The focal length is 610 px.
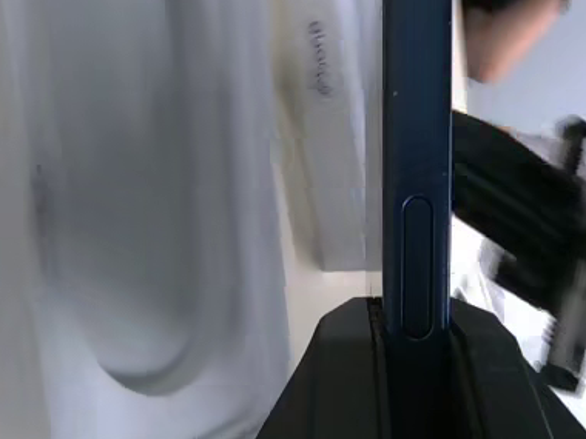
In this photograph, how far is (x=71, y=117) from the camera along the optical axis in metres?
0.138

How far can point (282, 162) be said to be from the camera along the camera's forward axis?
0.229 m

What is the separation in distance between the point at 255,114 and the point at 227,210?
0.037m

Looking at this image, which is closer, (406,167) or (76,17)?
(406,167)

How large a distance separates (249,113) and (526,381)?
15.3 cm

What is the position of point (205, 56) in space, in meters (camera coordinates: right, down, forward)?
(-0.025, -0.048, 0.185)

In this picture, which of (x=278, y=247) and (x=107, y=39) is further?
(x=278, y=247)

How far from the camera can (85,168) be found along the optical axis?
14.0 cm

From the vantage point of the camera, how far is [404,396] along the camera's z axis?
7.2cm

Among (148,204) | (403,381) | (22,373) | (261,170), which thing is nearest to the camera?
(403,381)

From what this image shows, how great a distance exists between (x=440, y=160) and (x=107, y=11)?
0.361 ft

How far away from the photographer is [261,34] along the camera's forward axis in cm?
21.6

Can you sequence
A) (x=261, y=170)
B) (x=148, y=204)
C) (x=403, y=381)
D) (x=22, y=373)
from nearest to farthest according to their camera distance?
(x=403, y=381) < (x=22, y=373) < (x=148, y=204) < (x=261, y=170)

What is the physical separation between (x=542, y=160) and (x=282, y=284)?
0.107 meters

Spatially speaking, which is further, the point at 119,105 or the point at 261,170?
the point at 261,170

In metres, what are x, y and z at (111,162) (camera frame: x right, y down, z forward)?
(-0.043, -0.013, 0.149)

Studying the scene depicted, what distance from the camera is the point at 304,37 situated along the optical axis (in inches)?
9.37

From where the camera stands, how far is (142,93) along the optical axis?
163mm

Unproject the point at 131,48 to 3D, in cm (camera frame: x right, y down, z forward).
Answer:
(-4.0, -4.3, 16.0)

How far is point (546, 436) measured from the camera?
59mm

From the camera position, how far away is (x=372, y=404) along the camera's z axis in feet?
0.208

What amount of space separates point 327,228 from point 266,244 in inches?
1.86

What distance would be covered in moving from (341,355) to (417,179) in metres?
0.023
